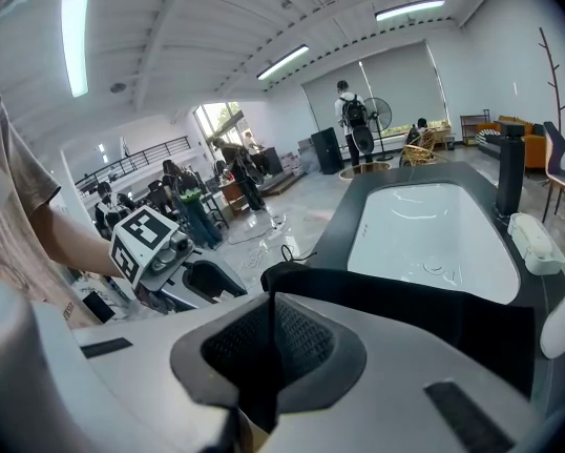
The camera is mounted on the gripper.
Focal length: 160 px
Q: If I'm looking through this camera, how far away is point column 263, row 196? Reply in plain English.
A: Relative to the camera, point column 263, row 196 sits at a depth of 403.3 cm.
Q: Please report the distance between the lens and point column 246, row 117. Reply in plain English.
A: In this image, the depth of point column 246, row 117 is roughly 482.2 cm.
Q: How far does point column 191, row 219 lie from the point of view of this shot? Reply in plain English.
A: Point column 191, row 219 is at a depth of 231.5 cm.
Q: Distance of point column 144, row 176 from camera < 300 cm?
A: No
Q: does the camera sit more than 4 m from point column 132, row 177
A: Yes
